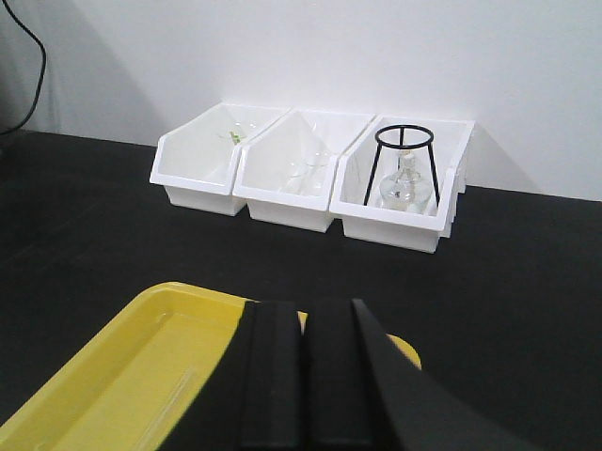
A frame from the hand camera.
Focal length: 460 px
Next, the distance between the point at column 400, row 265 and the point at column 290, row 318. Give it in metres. 0.537m
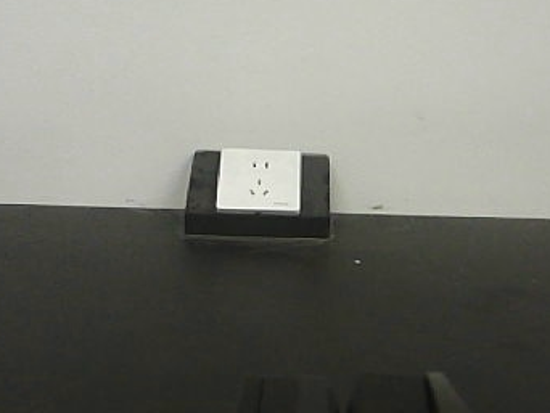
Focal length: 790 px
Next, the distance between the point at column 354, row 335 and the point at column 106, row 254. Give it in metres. 0.253m
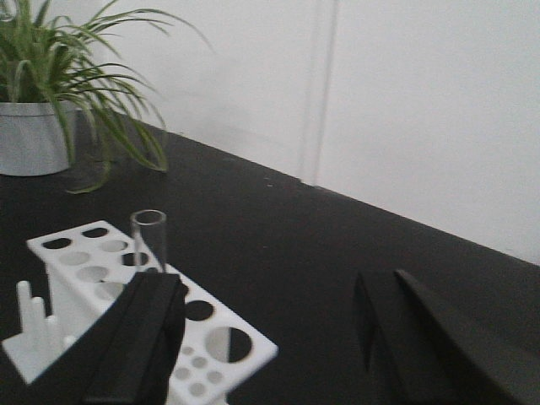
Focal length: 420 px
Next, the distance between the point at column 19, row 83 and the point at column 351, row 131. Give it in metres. 0.561m
